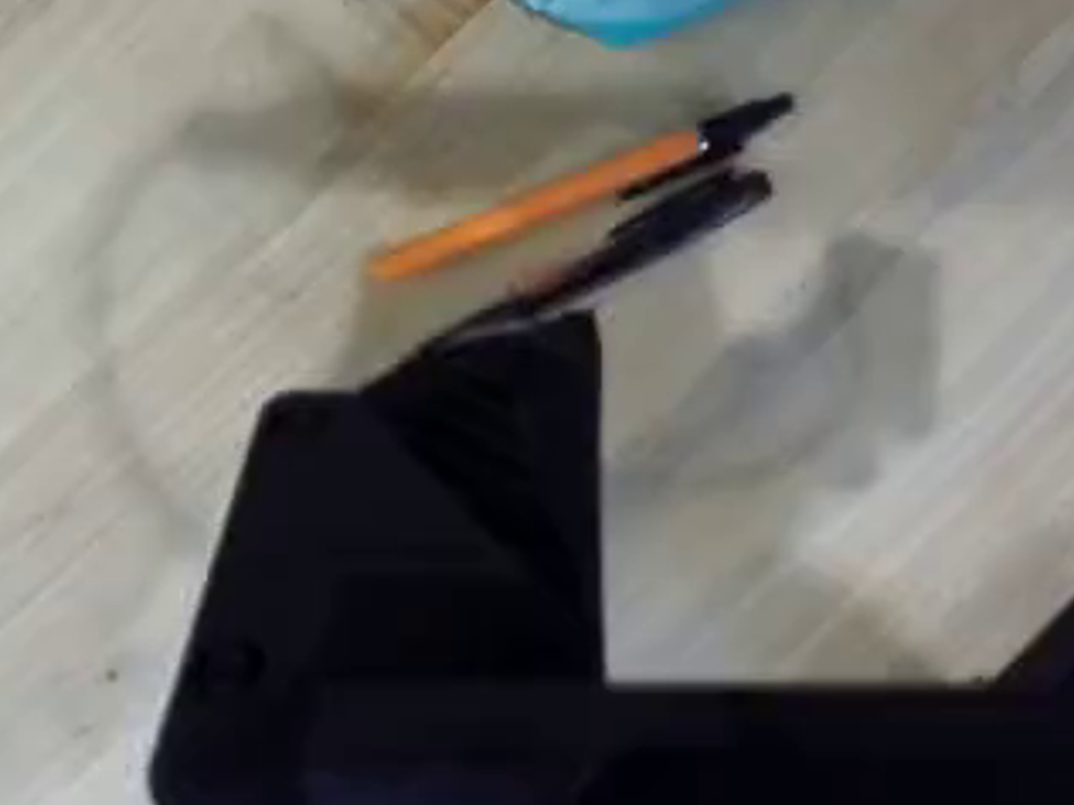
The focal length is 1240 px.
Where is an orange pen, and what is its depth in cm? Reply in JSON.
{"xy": [678, 154], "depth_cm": 40.2}
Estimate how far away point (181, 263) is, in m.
0.393
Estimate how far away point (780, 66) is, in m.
0.414
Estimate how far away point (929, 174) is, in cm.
42.0
